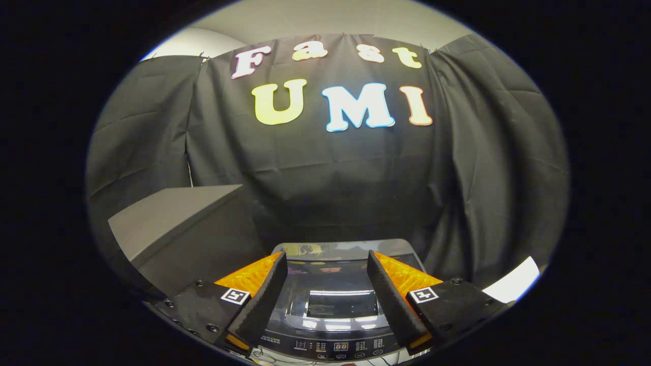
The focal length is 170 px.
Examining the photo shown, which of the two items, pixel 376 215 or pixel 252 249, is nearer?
pixel 252 249

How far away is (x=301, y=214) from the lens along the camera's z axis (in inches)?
35.66

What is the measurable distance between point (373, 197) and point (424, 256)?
0.678 meters

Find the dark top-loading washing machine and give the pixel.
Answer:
(333, 305)

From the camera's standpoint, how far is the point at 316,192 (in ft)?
2.854

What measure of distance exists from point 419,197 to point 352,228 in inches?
17.47

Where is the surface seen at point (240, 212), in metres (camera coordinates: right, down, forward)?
(-0.186, 0.053, 0.308)

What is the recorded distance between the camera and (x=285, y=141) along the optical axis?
821 millimetres

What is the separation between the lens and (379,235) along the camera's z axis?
0.936 meters

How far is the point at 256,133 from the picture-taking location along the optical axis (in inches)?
31.71

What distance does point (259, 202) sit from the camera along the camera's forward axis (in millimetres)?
897

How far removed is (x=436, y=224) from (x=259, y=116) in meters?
1.322

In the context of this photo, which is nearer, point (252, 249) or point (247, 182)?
point (252, 249)

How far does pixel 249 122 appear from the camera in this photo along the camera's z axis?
0.787 m

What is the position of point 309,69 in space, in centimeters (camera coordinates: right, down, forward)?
(-12.1, -81.2, 72.7)

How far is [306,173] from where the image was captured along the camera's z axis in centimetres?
85.1

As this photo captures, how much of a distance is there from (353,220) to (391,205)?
23.5 cm
